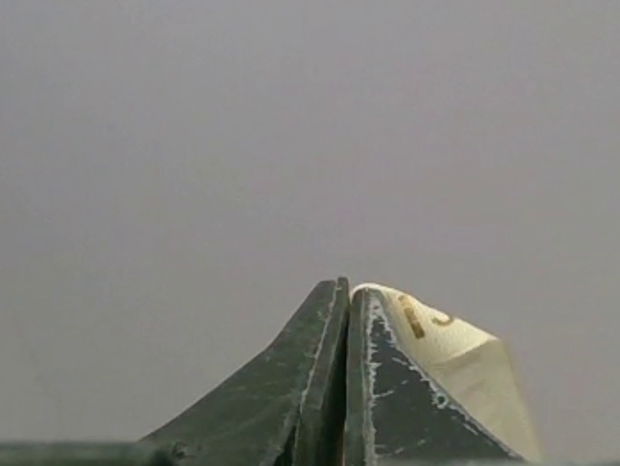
In three-dimensional space, how far apart are point 535,45 and point 469,162? In cm, please. No need to be exact. Reply in plain English. -> I'd say 8 cm.
is point 535,45 nearer to camera compared to point 73,408 -> yes
Distance of point 325,100 from the lens? In cm, please. No need to be exact. Reply in plain English. -> About 44 cm from the camera.
From this vantage point, how far off is point 469,192? In cm, please. No need to be exact. Reply in plain English. -> The depth is 45 cm.
camera to point 269,241 distance pls
In cm, please. No need to be exact. Reply in plain English. -> The camera is 49 cm from point 269,241.
how far away is point 469,162 from the camera in this shot
In cm, please. No need to be exact. Reply in plain English. -> 44 cm, roughly.
